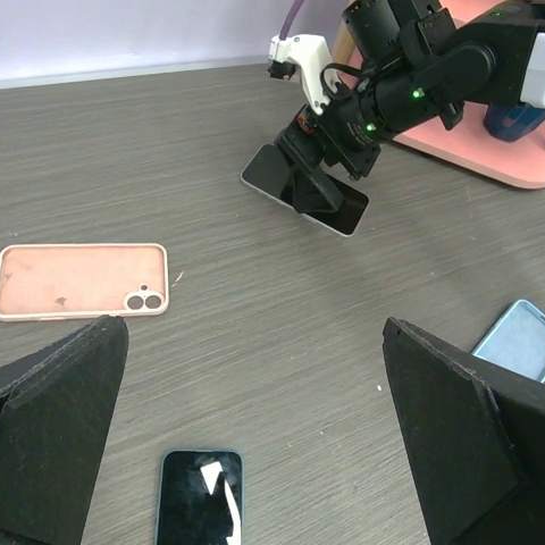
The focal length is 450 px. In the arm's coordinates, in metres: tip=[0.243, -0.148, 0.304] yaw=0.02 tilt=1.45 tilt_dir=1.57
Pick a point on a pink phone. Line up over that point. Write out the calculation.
Pink phone: at (44, 281)
Where the gripper would land: (196, 469)
Offset right in the picture ≈ -0.164 m
Offset up in the picture ≈ 0.169 m
Picture right, in the arm's axes = (cos(yaw), sin(yaw)) = (cos(0.02), sin(0.02)) = (1.000, 0.020)
Picture up, in the arm's axes = (-sin(yaw), cos(yaw)) = (-0.020, 1.000)
Move = offset right × picture right + offset up × picture up = -0.164 × (1.000, 0.020) + 0.169 × (-0.020, 1.000) = (-0.167, 0.166) m
New position = tip + move = (0.243, -0.148) + (-0.167, 0.166) = (0.076, 0.018) m
Distance to move = √((-0.167)² + 0.166²) = 0.235 m
Lined up to begin with (within 0.02 m)? 0.235 ≥ 0.02, so no
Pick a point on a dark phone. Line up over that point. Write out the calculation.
Dark phone: at (201, 481)
Where the gripper would land: (196, 469)
Offset right in the picture ≈ 0.005 m
Offset up in the picture ≈ -0.009 m
Picture right, in the arm's axes = (cos(yaw), sin(yaw)) = (cos(0.02), sin(0.02)) = (1.000, 0.020)
Picture up, in the arm's axes = (-sin(yaw), cos(yaw)) = (-0.020, 1.000)
Move = offset right × picture right + offset up × picture up = 0.005 × (1.000, 0.020) + (-0.009) × (-0.020, 1.000) = (0.005, -0.009) m
New position = tip + move = (0.243, -0.148) + (0.005, -0.009) = (0.248, -0.157) m
Distance to move = √(0.005² + (-0.009)²) = 0.010 m
Lined up to begin with (within 0.02 m)? 0.010 < 0.02, so yes
